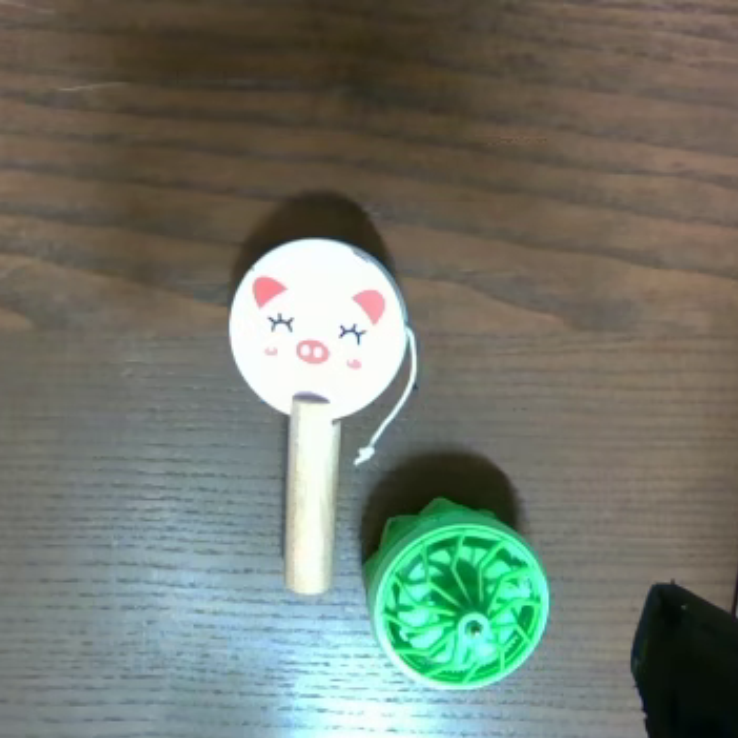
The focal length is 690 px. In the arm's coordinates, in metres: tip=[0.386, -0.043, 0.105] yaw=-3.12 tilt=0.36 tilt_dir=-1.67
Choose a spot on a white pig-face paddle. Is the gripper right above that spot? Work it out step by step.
White pig-face paddle: pixel (320, 333)
Where the gripper would land: (278, 451)
Error right in the image ≈ 0.011 m
Error up in the image ≈ 0.037 m
Image right, in the arm's axes = (cos(yaw), sin(yaw)) = (cos(-3.12), sin(-3.12)) = (-1.000, -0.022)
Image up, in the arm's axes = (-sin(yaw), cos(yaw)) = (0.022, -1.000)
Move = error right · image right + error up · image up = 0.011 · (-1.000, -0.022) + 0.037 · (0.022, -1.000) = (-0.010, -0.037) m
Goal = tip + move = (0.386, -0.043) + (-0.010, -0.037) = (0.376, -0.080) m
Distance to move = √((-0.010)² + (-0.037)²) = 0.038 m
Lined up (within 0.02 m)? 0.038 ≥ 0.02, so no
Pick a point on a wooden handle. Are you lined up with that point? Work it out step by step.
Wooden handle: pixel (316, 429)
Where the gripper would land: (278, 451)
Error right in the image ≈ 0.010 m
Error up in the image ≈ 0.010 m
Image right, in the arm's axes = (cos(yaw), sin(yaw)) = (cos(-3.12), sin(-3.12)) = (-1.000, -0.022)
Image up, in the arm's axes = (-sin(yaw), cos(yaw)) = (0.022, -1.000)
Move = error right · image right + error up · image up = 0.010 · (-1.000, -0.022) + 0.010 · (0.022, -1.000) = (-0.010, -0.010) m
Goal = tip + move = (0.386, -0.043) + (-0.010, -0.010) = (0.376, -0.053) m
Distance to move = √((-0.010)² + (-0.010)²) = 0.014 m
Lined up (within 0.02 m)? 0.014 < 0.02, so yes
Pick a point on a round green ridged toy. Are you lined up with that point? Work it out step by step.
Round green ridged toy: pixel (455, 579)
Where the gripper would land: (278, 451)
Error right in the image ≈ 0.049 m
Error up in the image ≈ -0.031 m
Image right, in the arm's axes = (cos(yaw), sin(yaw)) = (cos(-3.12), sin(-3.12)) = (-1.000, -0.022)
Image up, in the arm's axes = (-sin(yaw), cos(yaw)) = (0.022, -1.000)
Move = error right · image right + error up · image up = 0.049 · (-1.000, -0.022) + (-0.031) · (0.022, -1.000) = (-0.050, 0.030) m
Goal = tip + move = (0.386, -0.043) + (-0.050, 0.030) = (0.336, -0.013) m
Distance to move = √((-0.050)² + 0.030²) = 0.058 m
Lined up (within 0.02 m)? 0.058 ≥ 0.02, so no
